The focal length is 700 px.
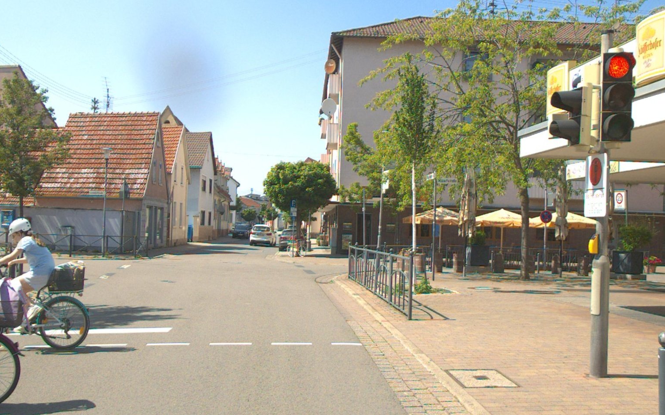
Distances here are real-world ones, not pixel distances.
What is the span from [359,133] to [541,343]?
32.9 meters

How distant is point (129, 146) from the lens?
3969cm

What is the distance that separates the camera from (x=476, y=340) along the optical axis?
896 centimetres

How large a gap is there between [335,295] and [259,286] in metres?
2.52

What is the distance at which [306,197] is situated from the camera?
3773 cm

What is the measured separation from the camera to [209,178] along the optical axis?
63455 millimetres

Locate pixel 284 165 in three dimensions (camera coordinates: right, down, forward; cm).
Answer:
(-272, -225, 3921)

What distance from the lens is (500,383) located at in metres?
6.54

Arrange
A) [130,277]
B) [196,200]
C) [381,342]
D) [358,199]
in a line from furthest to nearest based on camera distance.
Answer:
[196,200] > [358,199] > [130,277] > [381,342]

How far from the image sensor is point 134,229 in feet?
118

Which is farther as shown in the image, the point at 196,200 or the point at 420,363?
the point at 196,200

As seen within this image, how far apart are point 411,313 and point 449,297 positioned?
11.8 ft

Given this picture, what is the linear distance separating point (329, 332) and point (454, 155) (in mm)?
12727

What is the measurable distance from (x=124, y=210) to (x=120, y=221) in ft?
14.7

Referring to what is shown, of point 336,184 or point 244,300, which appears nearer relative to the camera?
point 244,300

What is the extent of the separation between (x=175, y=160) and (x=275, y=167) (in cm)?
943

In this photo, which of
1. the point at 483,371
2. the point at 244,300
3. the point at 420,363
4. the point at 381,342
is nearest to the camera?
the point at 483,371

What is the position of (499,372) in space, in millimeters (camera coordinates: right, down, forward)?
(1675, 1580, 7055)

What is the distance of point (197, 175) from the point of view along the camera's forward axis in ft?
188

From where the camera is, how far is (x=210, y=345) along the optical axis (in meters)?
8.43

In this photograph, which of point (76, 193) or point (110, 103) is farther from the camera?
point (110, 103)

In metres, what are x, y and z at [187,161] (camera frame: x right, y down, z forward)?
(-10.37, -3.16, 49.77)

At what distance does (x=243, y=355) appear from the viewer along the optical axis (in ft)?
25.9
